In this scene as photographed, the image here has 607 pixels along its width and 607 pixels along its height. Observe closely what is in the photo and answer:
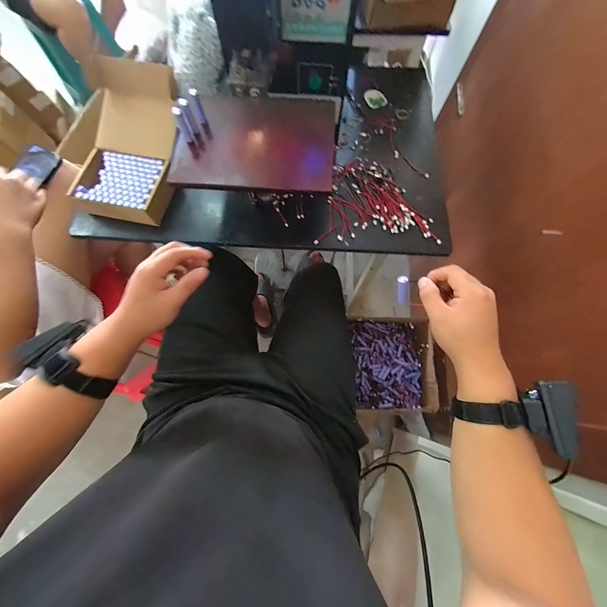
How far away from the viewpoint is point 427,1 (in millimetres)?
625

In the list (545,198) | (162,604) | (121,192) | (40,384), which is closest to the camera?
(162,604)

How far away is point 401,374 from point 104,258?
97.5cm

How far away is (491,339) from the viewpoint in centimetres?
30.2

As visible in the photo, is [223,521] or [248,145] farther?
[248,145]

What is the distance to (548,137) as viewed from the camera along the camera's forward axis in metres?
0.580

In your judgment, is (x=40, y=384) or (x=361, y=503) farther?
(x=361, y=503)

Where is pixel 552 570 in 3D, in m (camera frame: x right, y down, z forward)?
(0.217, 0.233, 0.228)

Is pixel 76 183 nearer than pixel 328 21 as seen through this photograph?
No

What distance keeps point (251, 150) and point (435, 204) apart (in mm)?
513

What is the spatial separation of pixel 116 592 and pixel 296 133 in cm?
58.9

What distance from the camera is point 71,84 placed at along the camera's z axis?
1.381 metres

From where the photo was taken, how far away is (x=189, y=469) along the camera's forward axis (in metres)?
0.267

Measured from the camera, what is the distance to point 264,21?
35.0 cm

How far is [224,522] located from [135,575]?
0.215 ft

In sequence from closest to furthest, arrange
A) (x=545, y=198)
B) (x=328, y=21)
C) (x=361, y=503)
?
(x=328, y=21) < (x=545, y=198) < (x=361, y=503)

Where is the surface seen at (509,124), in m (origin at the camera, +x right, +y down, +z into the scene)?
(0.557, -0.484, 0.705)

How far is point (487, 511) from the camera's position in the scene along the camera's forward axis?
0.274m

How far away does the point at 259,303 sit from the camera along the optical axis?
0.957 m

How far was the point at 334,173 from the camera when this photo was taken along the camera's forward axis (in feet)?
1.943

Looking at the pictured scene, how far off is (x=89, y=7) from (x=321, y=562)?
202.0 centimetres

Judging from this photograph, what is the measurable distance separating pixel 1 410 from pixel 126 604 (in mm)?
231

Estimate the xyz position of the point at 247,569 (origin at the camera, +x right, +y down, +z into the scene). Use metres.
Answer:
(-0.043, 0.208, 0.204)
